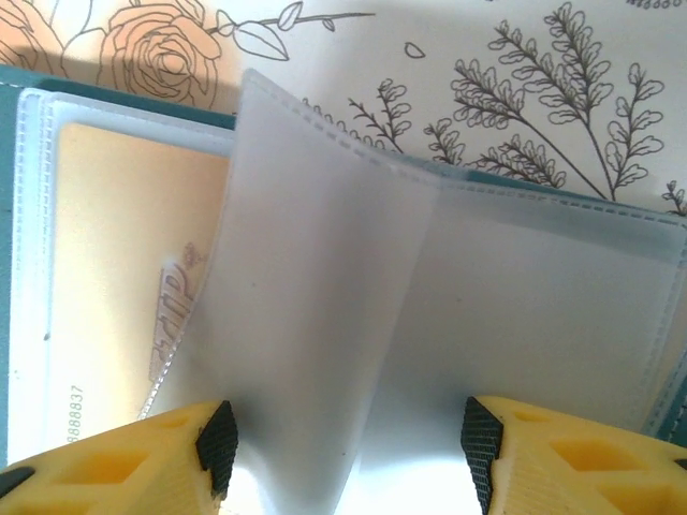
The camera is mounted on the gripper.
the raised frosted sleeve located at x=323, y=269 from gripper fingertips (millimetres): 34
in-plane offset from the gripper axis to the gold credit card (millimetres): 57 to the left; 25 up
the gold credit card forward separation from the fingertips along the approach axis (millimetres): 18
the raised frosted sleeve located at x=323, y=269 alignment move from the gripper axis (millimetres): 6 to the left; 31 up
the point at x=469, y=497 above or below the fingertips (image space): below
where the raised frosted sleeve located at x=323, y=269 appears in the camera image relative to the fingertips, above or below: above
